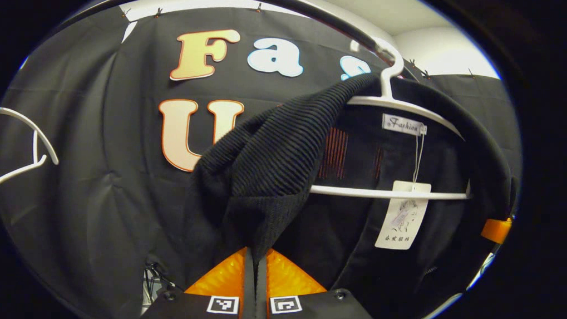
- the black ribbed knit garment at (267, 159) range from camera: 0.133 metres.
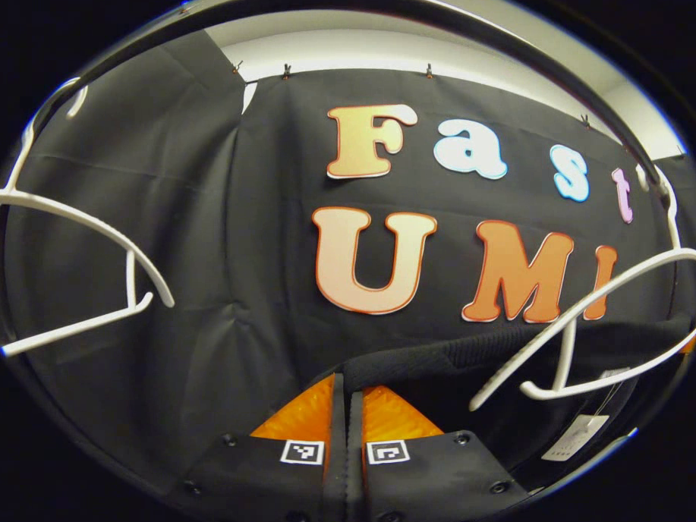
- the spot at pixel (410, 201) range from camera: 0.641 metres.
